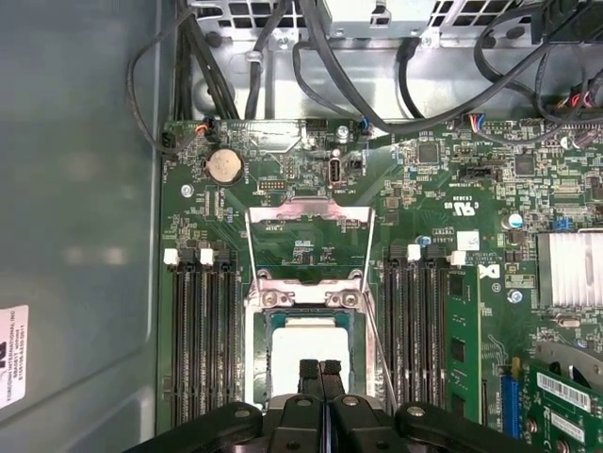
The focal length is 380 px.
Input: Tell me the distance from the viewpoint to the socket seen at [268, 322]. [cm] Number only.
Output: 21.6
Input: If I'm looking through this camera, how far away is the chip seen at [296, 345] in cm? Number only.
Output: 21.1
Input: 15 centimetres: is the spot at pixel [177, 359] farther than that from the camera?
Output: yes
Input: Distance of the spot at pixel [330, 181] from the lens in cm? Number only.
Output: 21.3
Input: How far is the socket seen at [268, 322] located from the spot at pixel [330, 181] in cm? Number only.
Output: 8.8
